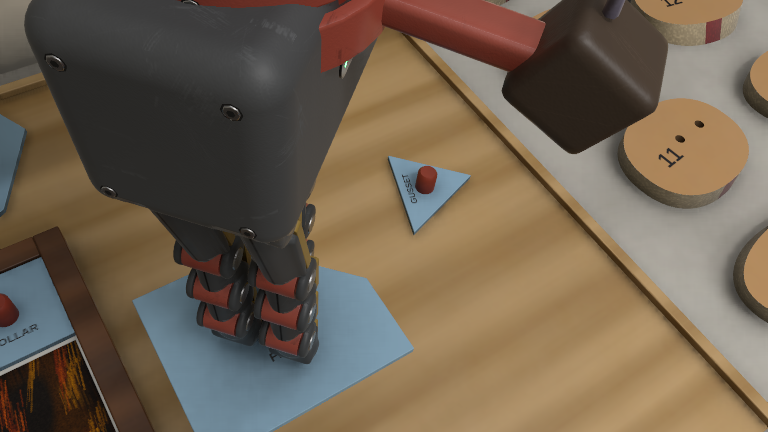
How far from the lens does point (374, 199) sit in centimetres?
44.5

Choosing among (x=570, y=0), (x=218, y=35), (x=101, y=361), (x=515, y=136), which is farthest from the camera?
(x=515, y=136)

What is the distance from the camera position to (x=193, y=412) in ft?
0.919

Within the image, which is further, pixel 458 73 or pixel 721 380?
pixel 458 73

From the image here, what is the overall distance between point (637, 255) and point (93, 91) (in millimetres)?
397

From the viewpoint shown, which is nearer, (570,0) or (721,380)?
(570,0)

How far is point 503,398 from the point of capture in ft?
1.233

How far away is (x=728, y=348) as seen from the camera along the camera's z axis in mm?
417

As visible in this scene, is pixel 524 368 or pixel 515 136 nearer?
pixel 524 368

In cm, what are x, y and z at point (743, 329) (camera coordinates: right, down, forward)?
(22.7, 7.2, 42.5)

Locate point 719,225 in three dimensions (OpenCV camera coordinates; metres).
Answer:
(0.235, 0.007, 0.471)

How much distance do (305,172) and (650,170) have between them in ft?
1.252

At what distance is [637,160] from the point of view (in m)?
0.477

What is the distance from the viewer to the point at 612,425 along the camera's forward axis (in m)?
0.373

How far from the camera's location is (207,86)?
0.117 metres

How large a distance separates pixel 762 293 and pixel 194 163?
402 mm

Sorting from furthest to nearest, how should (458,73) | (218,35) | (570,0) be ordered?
(458,73), (570,0), (218,35)

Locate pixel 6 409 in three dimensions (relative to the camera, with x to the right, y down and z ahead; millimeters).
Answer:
(-189, 97, 336)

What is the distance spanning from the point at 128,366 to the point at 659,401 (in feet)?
0.976

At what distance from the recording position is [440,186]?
0.451 meters

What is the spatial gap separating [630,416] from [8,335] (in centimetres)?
34.0

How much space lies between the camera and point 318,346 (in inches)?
11.43

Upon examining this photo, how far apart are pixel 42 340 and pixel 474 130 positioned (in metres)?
0.307
